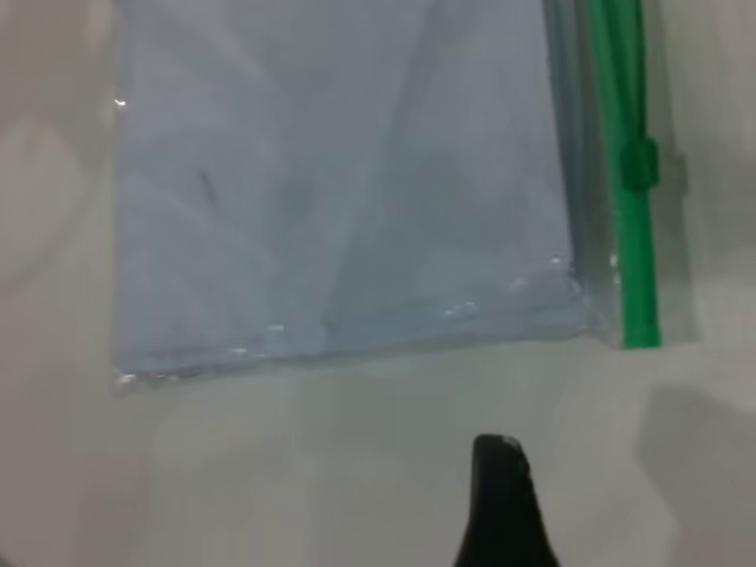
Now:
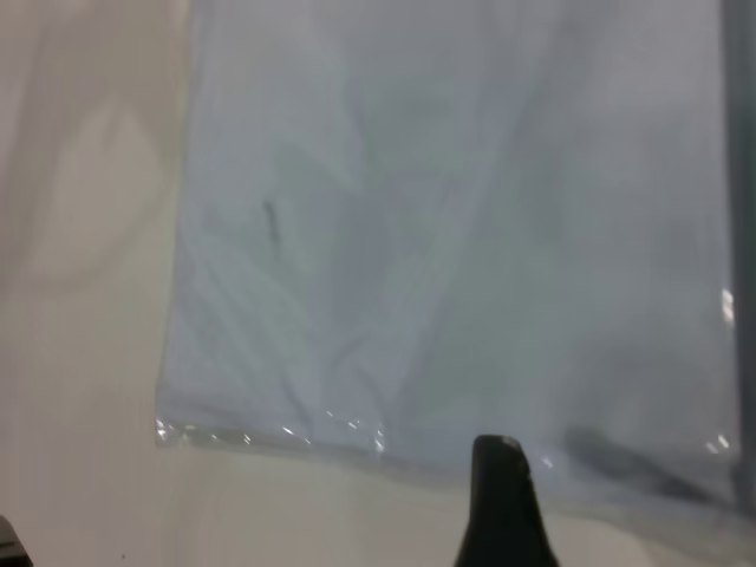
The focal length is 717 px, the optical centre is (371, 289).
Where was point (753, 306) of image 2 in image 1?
[581, 188]
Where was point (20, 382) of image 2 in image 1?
out of view
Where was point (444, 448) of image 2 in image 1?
[382, 339]
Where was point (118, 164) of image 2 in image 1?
[52, 170]
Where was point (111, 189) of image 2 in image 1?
[48, 193]
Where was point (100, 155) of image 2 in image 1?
[32, 164]
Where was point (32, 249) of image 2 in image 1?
out of view
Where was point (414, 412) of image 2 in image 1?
[354, 319]
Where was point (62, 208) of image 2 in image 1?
out of view
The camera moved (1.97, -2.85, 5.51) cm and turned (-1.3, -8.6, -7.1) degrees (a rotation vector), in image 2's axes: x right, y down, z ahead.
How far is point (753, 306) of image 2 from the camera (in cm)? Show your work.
Match in image 1: (581, 188)
Lens distortion: small
Without the rotation = (581, 188) rotated by (1.3, 8.6, 7.1) degrees = (718, 200)
Disparity in y = 200 - 306 = -106 px
Pixels from centre = 200 - 289 = -89 px
Depth = (focal length · move down - pixels from centre · move ahead) / disparity = (717 · (-2.85) - (-89) · 5.51) / (-106) = (-2043.45 - (-490.39)) / (-106) = -1553.06 / (-106) = 14.7 cm
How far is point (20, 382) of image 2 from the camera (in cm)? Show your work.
Match in image 1: out of view, so can't triangulate
Estimated depth ≈ 39.5 cm
